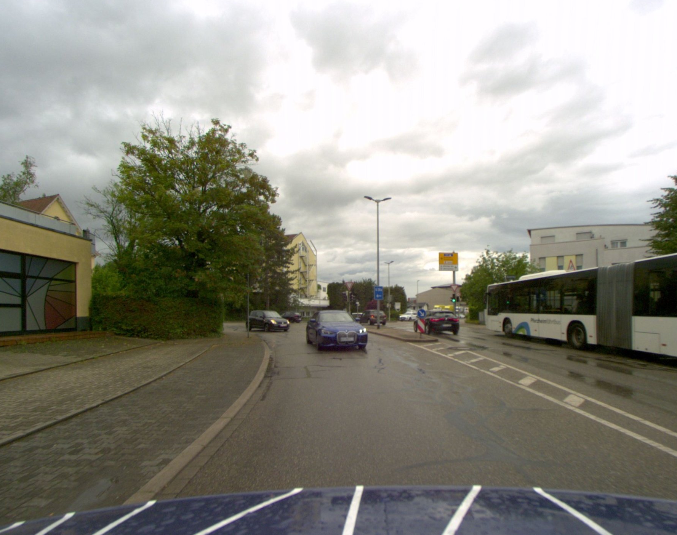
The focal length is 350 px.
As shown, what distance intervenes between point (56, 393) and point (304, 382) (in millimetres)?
4653

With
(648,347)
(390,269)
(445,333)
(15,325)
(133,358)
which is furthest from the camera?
(390,269)

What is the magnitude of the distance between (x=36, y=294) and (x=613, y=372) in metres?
19.6

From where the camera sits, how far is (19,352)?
1066 centimetres

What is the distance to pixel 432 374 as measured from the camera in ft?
25.8

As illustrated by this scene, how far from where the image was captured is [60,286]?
14.5 meters

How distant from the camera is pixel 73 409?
5.62 metres

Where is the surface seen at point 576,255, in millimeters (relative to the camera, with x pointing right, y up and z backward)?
(29287, 1364, -41186)

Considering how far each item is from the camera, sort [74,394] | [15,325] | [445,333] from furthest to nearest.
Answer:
[445,333], [15,325], [74,394]

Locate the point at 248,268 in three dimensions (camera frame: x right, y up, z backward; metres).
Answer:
(-4.21, -0.16, -16.97)

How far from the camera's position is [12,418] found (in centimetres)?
522

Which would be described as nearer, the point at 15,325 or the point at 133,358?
the point at 133,358

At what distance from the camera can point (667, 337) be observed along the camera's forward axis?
7.74 m

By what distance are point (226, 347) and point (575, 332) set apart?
43.6 feet

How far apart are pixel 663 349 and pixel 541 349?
4.32 m

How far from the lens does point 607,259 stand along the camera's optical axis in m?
39.4

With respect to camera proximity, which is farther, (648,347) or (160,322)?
(160,322)

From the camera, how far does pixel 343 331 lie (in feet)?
39.9

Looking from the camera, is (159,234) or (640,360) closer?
(640,360)

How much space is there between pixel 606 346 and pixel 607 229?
135 ft

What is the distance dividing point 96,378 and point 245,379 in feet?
10.6

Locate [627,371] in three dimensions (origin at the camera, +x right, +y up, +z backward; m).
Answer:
(8.26, -2.94, -9.05)

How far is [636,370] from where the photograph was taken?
25.5ft
